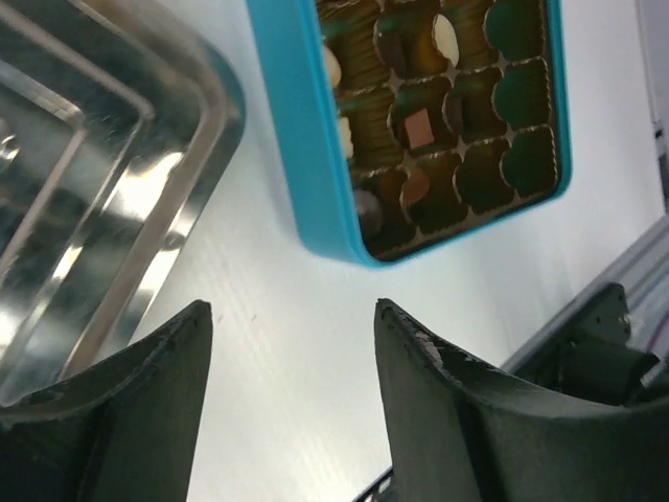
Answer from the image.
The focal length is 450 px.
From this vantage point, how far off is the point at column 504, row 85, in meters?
The camera is 0.293m from the point at column 504, row 85.
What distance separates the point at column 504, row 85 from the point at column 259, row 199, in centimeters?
~17.1cm
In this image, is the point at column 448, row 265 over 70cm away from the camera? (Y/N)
N.
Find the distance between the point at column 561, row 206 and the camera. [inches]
Estimated at 16.5in.
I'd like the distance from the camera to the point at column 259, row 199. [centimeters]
Looks like 25.7cm.
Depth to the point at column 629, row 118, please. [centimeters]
Close to 46.3cm.
